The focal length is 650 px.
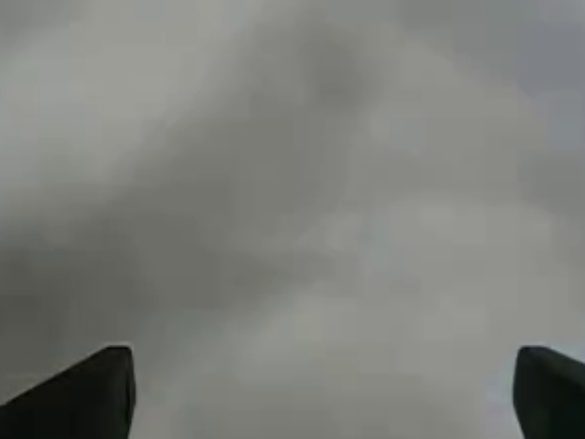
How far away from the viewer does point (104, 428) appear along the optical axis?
0.09 meters

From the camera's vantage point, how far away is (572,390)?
0.292ft

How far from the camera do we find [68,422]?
3.05 inches

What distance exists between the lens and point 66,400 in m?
0.08
